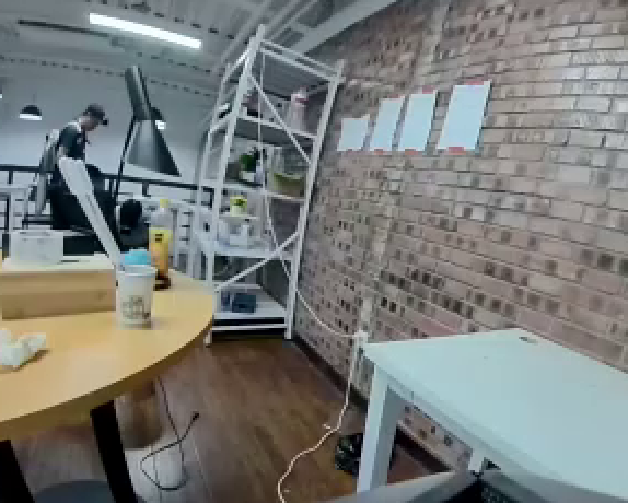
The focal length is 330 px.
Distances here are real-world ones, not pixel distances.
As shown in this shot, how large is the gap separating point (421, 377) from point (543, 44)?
125.0 centimetres

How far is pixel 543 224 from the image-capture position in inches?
33.77

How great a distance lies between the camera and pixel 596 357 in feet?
2.09

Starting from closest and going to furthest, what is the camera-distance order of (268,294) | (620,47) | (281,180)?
1. (620,47)
2. (281,180)
3. (268,294)

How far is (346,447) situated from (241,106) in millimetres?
2019

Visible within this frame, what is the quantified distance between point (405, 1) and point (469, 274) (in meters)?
1.78

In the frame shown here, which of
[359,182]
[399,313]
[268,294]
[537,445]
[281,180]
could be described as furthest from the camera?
[268,294]

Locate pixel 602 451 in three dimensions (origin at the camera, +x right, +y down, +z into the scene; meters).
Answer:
(0.367, 0.275, 0.274)

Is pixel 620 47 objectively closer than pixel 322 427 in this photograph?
Yes

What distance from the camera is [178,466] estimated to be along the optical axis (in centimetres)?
117.0

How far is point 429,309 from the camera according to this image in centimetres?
125.5

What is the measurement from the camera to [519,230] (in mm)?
935

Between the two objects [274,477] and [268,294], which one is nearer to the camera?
[274,477]

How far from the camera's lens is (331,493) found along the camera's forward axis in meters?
1.08

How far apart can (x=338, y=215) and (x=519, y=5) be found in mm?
1414

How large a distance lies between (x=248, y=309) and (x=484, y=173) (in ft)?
6.32

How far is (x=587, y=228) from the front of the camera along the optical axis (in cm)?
72.3

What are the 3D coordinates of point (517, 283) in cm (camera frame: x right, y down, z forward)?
(63.6, 8.9, 91.4)

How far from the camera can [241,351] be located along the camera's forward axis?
7.360 feet

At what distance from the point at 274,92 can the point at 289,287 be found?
1.49m

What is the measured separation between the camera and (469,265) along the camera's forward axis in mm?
1105

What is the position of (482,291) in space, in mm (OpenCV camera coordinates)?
(570, 133, 1036)

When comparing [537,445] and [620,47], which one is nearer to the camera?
[537,445]
